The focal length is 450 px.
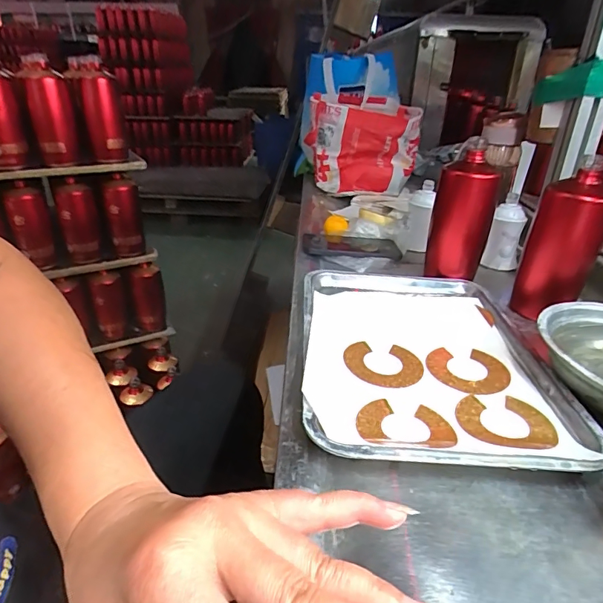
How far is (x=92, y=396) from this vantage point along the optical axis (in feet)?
0.869

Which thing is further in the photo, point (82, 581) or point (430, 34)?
point (430, 34)

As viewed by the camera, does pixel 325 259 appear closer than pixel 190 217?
Yes

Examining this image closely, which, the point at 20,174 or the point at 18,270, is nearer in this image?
the point at 18,270

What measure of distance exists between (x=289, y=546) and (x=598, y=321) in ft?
1.636

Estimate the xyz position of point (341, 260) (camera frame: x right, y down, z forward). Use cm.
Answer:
(6.4, -6.7, 72.2)

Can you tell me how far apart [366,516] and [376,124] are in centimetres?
94.8

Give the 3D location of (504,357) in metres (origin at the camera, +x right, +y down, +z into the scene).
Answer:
(0.228, 0.063, 0.502)

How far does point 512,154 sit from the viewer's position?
30.30 inches

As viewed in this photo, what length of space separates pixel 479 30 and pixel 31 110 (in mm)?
1629

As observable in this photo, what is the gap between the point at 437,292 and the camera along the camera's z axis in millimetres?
631

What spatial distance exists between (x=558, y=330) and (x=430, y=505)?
291mm

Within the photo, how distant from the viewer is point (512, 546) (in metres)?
0.304

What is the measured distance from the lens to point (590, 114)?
61.2 centimetres

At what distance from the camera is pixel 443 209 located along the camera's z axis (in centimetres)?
66.5

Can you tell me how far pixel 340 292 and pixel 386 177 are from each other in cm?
62.2

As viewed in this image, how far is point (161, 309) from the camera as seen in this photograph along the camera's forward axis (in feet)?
4.000

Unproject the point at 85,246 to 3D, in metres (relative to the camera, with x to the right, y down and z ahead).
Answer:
(-0.506, -0.127, 1.043)

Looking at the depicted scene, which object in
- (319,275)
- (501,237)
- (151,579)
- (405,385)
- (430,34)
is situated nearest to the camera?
(151,579)

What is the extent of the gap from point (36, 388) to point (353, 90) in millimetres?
1100

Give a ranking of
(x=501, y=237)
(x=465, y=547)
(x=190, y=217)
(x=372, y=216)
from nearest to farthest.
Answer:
(x=465, y=547) < (x=501, y=237) < (x=372, y=216) < (x=190, y=217)

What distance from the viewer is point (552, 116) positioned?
0.662 meters

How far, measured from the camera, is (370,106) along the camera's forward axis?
1174 millimetres
